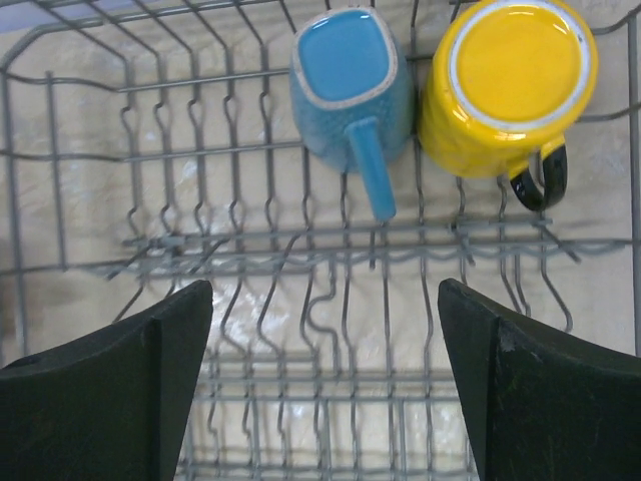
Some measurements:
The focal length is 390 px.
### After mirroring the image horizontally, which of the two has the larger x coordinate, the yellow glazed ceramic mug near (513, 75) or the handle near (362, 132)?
the handle

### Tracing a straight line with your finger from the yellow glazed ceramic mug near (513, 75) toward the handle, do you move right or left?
left

